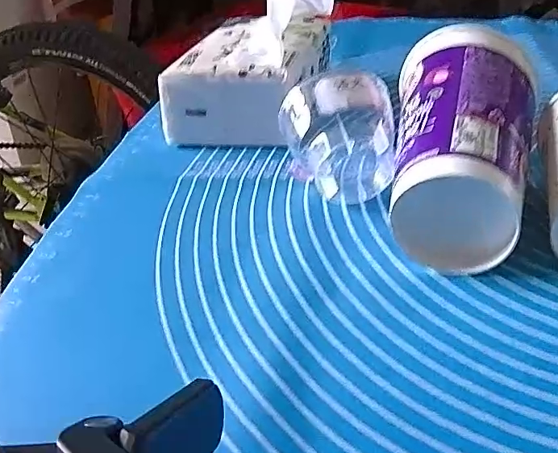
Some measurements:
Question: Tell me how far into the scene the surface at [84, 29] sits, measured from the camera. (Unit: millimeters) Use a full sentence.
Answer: In this image, the depth of the surface at [84, 29] is roughly 687 millimeters.

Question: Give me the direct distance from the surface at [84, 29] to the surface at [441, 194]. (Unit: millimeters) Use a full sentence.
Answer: The distance of the surface at [84, 29] from the surface at [441, 194] is about 595 millimeters.

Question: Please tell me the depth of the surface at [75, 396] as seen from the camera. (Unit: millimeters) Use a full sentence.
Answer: The z-distance from the camera to the surface at [75, 396] is 225 millimeters.

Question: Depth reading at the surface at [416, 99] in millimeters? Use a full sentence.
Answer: The scene depth at the surface at [416, 99] is 280 millimeters.

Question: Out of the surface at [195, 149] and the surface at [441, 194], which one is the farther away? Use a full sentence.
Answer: Measured from the camera, the farther of the surface at [195, 149] and the surface at [441, 194] is the surface at [195, 149].

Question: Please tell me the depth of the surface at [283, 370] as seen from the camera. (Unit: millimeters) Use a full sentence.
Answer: The range from the camera to the surface at [283, 370] is 224 millimeters.

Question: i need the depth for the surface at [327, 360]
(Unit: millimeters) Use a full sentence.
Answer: The surface at [327, 360] appears at a camera distance of 224 millimeters.

